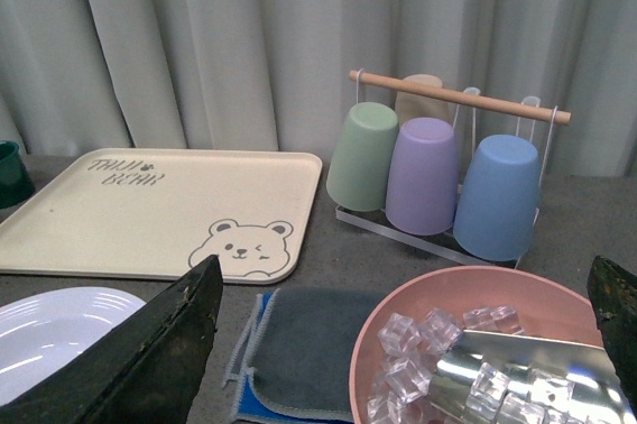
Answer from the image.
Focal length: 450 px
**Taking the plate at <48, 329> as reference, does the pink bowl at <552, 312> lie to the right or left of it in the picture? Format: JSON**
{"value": "right"}

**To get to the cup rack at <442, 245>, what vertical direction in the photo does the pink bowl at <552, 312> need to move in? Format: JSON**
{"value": "up"}

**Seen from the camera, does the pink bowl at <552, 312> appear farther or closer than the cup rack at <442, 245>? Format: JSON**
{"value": "closer"}

